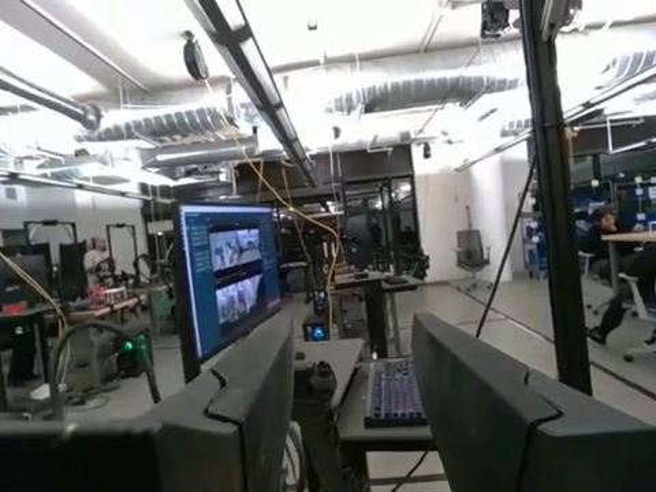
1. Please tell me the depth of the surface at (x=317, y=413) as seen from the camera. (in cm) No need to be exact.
58cm.
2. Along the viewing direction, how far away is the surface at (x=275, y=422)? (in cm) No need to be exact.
8cm.
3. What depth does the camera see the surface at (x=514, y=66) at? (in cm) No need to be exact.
430cm.
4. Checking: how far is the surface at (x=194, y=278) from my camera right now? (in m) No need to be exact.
1.14m.
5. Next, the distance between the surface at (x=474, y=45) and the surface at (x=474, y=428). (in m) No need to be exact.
4.88m.
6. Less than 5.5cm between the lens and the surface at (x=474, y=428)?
Nope.
